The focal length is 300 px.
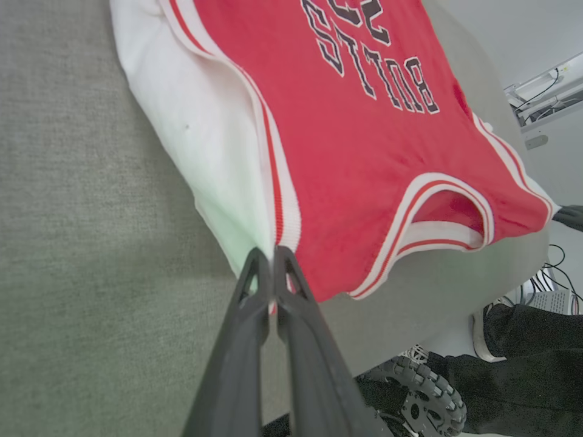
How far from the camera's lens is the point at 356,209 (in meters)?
0.189

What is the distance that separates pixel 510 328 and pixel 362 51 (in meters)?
0.731

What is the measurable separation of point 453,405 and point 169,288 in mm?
468

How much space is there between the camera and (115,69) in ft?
0.482

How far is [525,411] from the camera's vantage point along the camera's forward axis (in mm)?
431

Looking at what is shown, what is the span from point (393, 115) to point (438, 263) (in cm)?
14.1

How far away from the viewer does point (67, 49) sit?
0.448 ft

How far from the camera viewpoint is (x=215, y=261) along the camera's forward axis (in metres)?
0.160

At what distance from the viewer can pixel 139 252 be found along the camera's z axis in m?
0.139

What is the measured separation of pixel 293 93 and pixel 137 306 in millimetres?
155

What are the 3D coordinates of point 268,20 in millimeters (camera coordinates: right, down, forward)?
(-16, -140, 204)

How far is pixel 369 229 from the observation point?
19.4cm

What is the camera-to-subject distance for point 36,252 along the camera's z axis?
116 millimetres

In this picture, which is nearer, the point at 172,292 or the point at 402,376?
the point at 172,292

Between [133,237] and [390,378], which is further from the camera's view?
[390,378]

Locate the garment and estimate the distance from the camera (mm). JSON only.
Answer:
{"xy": [359, 139], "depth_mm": 217}

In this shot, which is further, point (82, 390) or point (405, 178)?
point (405, 178)

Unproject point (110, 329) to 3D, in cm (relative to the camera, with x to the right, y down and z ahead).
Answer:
(-8.1, 5.0, 12.9)
